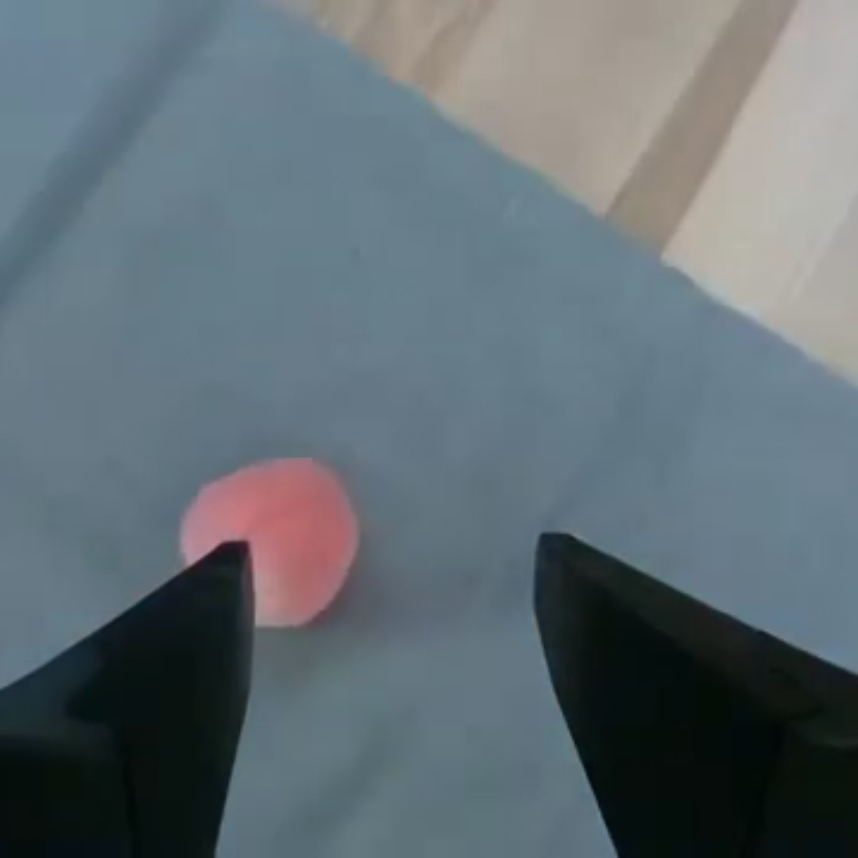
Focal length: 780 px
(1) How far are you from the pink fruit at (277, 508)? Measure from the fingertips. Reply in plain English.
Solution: It's 5.3 centimeters.
